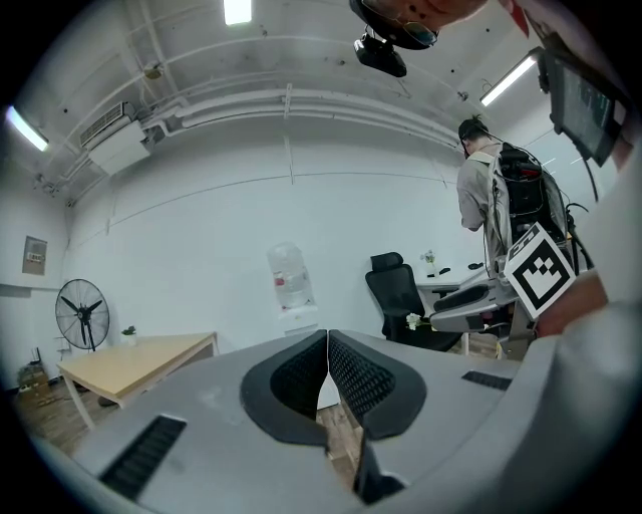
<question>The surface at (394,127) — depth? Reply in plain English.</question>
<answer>The range from the camera to the surface at (394,127) is 1.543 metres.</answer>
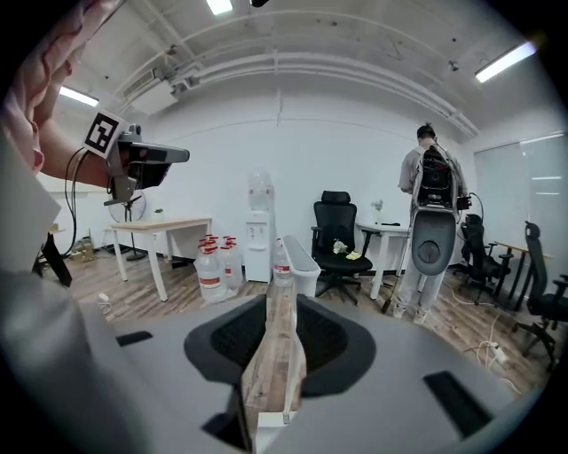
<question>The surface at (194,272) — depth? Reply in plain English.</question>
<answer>The range from the camera to the surface at (194,272) is 1.636 metres.</answer>
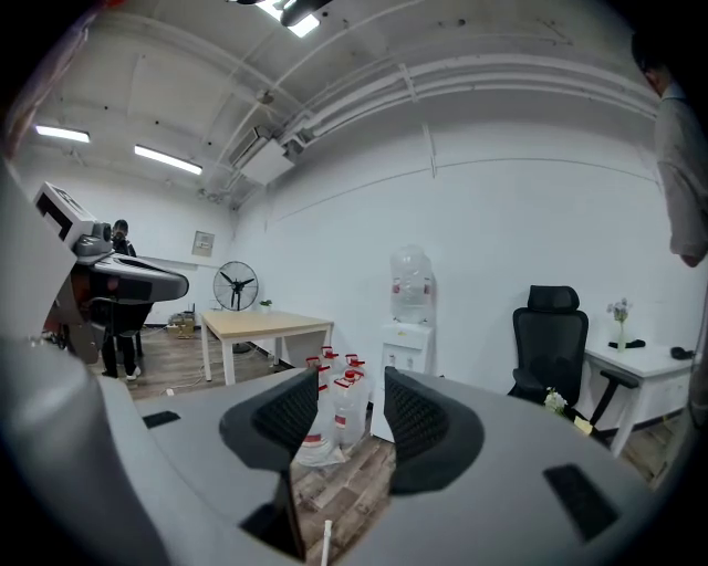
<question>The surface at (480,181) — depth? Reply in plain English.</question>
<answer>The range from the camera to the surface at (480,181) is 0.963 metres.</answer>
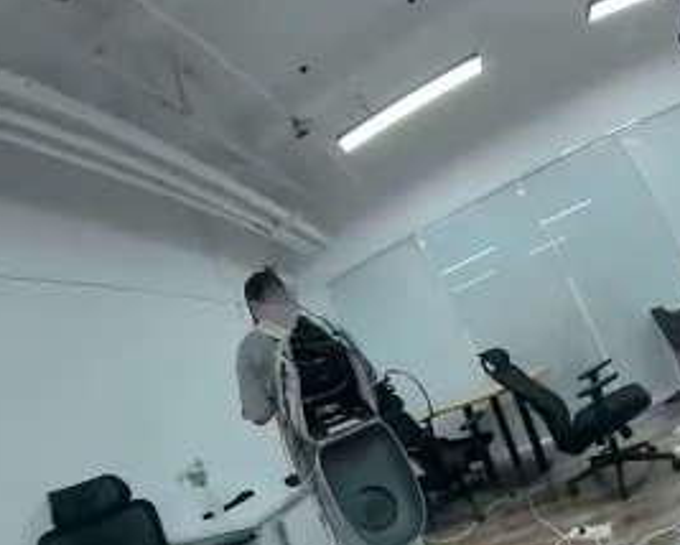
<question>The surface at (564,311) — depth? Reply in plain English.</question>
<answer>The range from the camera to the surface at (564,311) is 3.368 metres.</answer>
